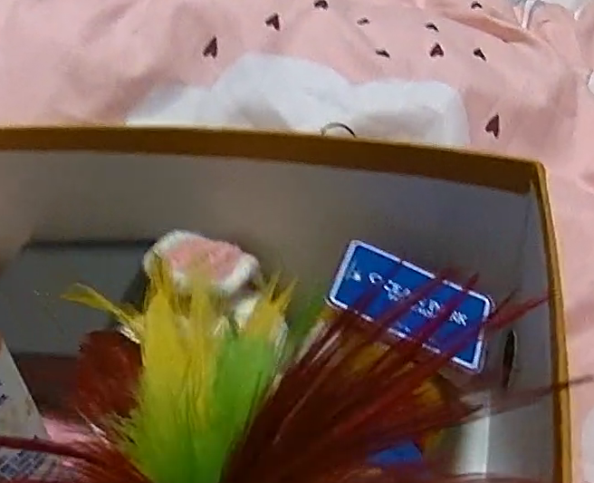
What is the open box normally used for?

Holding or storing things

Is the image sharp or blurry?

Somewhat blurry

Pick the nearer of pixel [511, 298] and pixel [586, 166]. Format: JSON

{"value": "pixel [511, 298]"}

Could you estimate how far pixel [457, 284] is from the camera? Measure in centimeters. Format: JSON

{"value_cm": 27.2}

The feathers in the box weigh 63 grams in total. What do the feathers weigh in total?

The feathers weigh 63 grams in total.

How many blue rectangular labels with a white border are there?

There is one blue rectangular label with a white border.

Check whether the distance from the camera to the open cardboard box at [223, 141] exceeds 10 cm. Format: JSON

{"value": true}

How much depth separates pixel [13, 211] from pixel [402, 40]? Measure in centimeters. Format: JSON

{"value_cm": 12.9}

